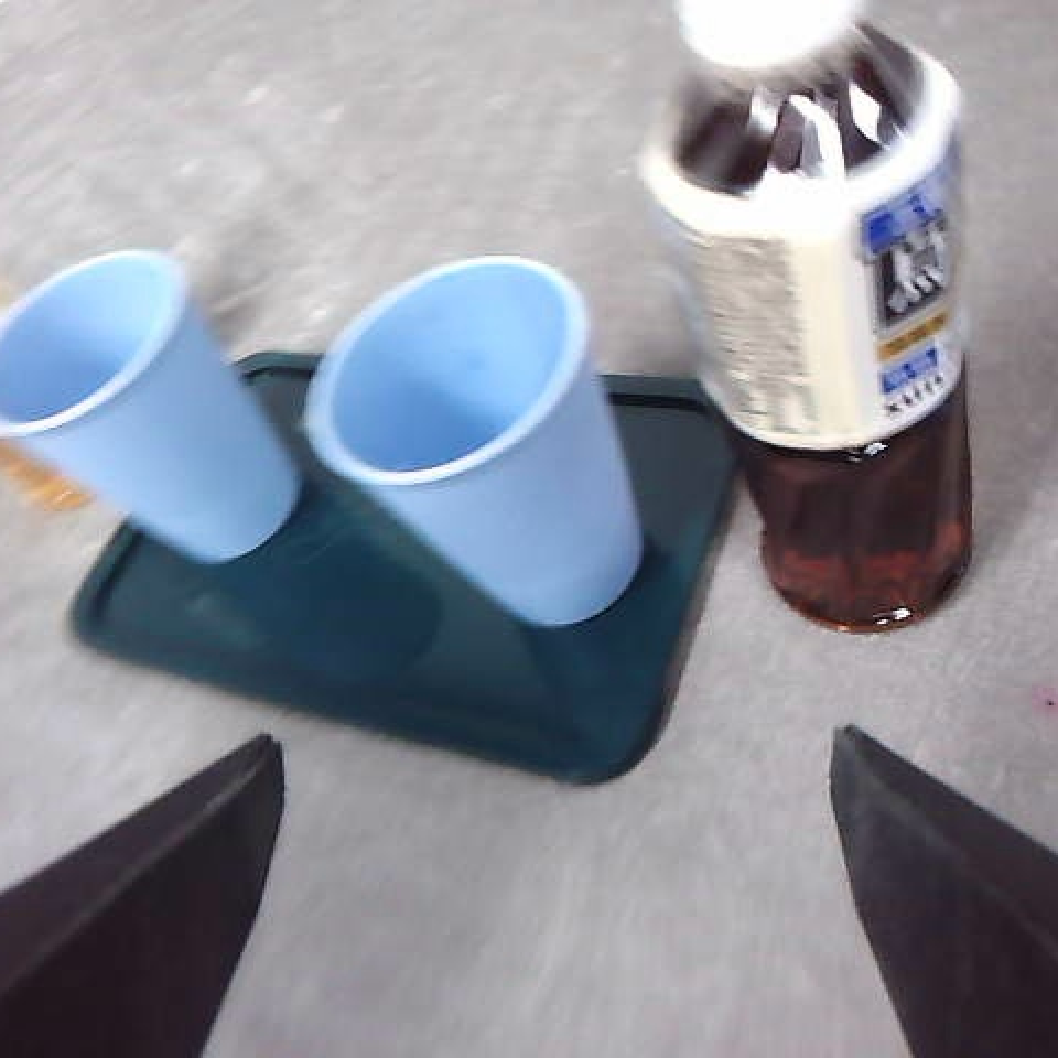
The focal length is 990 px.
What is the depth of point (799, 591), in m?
0.316
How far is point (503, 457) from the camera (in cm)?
26.0
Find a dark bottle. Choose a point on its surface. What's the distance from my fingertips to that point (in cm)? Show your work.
Where the fingertips would meet: at (563, 764), depth ≈ 12.3 cm
Dark bottle: at (825, 309), depth ≈ 21.0 cm
Forward = object depth − fingertip depth = 21.0 − 12.3 = 8.7 cm
Right of the fingertips ≈ 5.6 cm
Down from the fingertips ≈ -7.5 cm
Straight-line distance = √(forward² + right² + down²) = √(8.7² + 5.6² + (-7.5)²) = 12.8 cm
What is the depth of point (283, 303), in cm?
50.5
